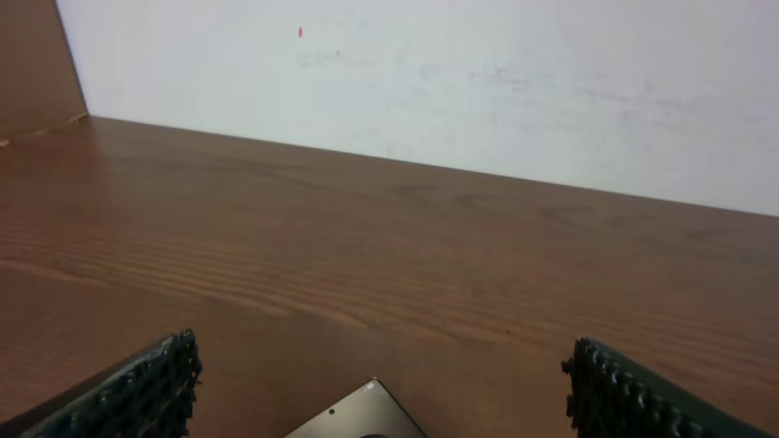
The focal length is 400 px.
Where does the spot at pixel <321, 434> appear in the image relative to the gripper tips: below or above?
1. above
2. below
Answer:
2
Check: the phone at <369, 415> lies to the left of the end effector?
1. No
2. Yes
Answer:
2
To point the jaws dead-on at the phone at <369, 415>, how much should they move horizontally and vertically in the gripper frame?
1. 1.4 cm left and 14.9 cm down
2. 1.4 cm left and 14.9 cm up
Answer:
1
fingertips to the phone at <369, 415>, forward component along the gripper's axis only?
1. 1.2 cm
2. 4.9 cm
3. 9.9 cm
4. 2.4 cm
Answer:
3
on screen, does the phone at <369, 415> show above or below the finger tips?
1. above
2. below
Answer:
2
